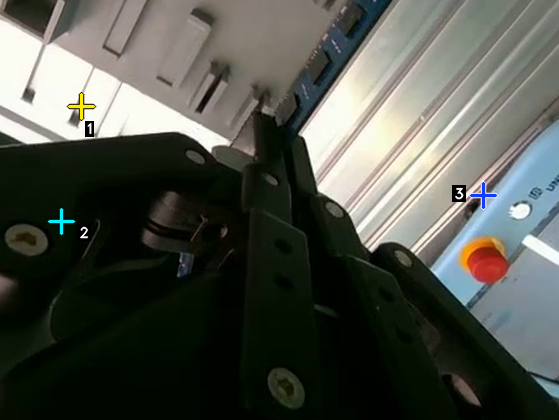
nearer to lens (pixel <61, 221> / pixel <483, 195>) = pixel <61, 221>
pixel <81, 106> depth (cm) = 37.6
